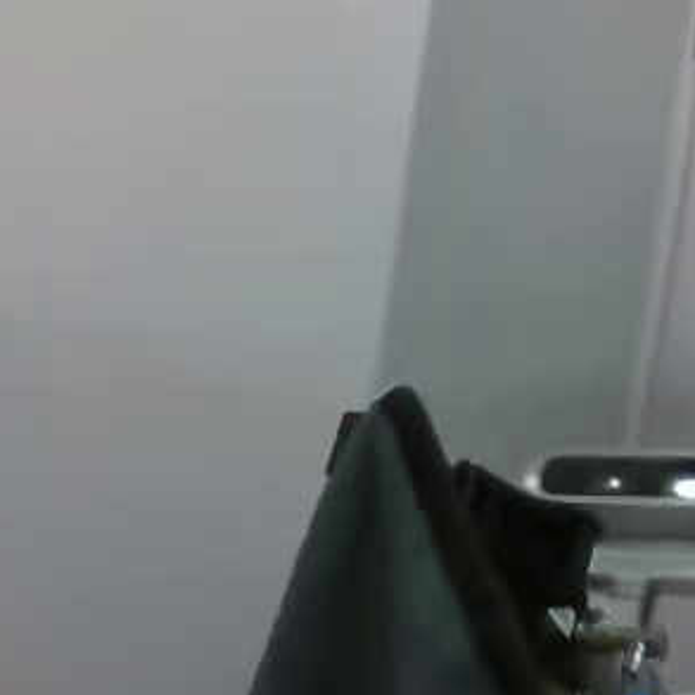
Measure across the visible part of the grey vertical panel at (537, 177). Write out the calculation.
True span ≈ 16.9 cm
Endpoints: (412, 158), (660, 197)
Span in pixels = sqrt((660 - 412)^2 + (197 - 158)^2) = 251 px
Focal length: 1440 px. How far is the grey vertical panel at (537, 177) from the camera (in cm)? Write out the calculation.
Distance = focal length * true span / span in pixels = 1440 * 16.9 / 251 = 97.0 cm
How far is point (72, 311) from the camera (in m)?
0.85
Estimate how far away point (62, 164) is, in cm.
84.3
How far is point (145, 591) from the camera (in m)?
0.88
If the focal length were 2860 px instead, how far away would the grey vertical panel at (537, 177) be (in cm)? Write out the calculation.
Distance = focal length * true span / span in pixels = 2860 * 16.9 / 251 = 192.6 cm
